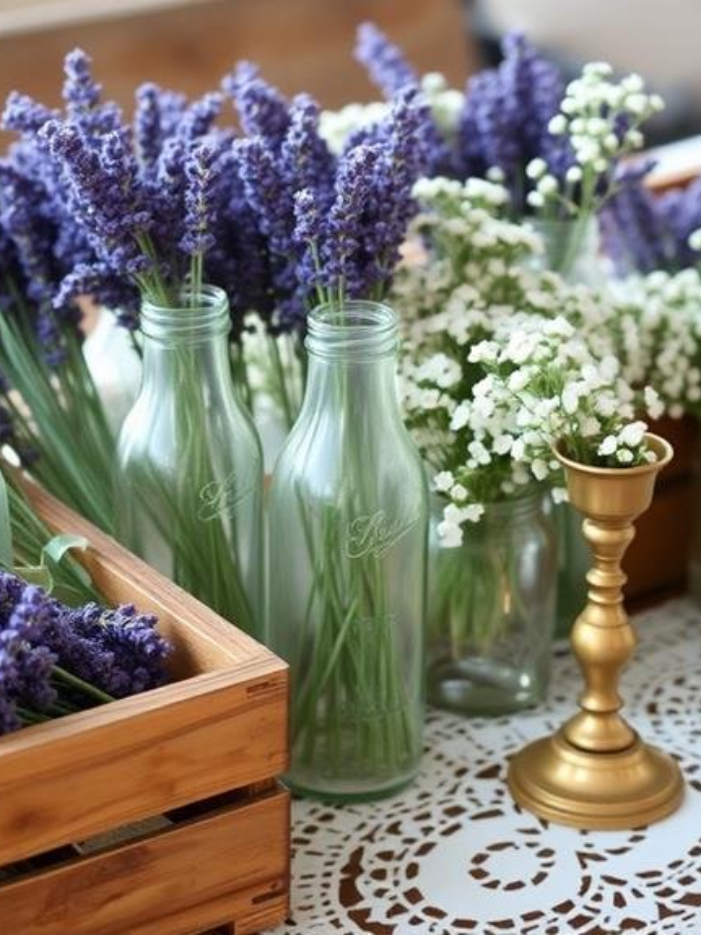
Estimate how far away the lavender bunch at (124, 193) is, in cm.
105.5
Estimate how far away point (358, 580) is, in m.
1.047
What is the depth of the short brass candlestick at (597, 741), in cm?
107.3
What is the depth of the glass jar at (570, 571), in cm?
125.8
